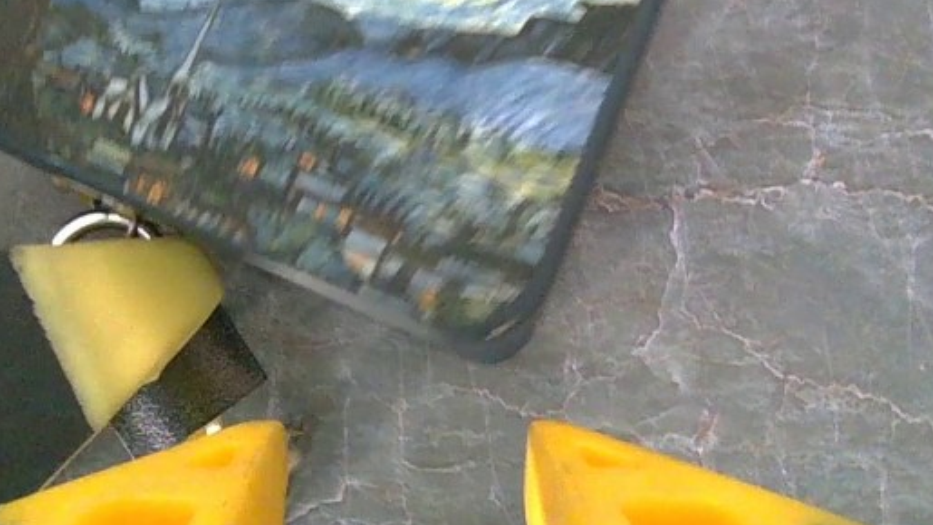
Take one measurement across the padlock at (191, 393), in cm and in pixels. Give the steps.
Actual size ≈ 3.4 cm
Edges: (131, 453), (244, 341)
Apparent size = √((244 - 131)² + (453 - 341)²) = 159 px
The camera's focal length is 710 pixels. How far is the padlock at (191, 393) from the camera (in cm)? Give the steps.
Distance = focal length · actual size / apparent size = 710 · 3.4 / 159 = 15.2 cm
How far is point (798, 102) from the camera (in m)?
0.184
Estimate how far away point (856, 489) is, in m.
0.157
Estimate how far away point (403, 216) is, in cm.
11.6
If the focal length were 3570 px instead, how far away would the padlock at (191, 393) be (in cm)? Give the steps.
Distance = focal length · actual size / apparent size = 3570 · 3.4 / 159 = 76.3 cm
